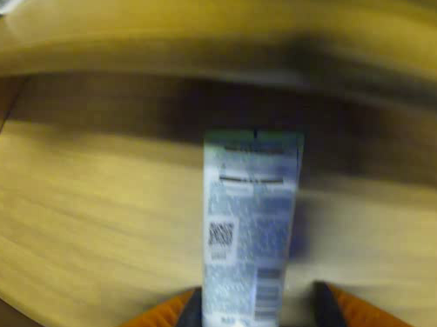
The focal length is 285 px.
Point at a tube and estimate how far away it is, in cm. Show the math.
Location: (247, 242)
Edges: (203, 251), (288, 258)
Size in the image = √((288 - 203)² + (258 - 251)²) = 85 px
Physical size ≈ 3.7 cm
Depth = focal length × physical size / size in the image = 285 × 3.7 / 85 = 12.4 cm
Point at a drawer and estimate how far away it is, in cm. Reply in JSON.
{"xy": [63, 225], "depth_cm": 14.9}
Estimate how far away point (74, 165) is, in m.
0.152
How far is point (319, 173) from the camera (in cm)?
14.5
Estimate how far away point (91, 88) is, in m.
0.154
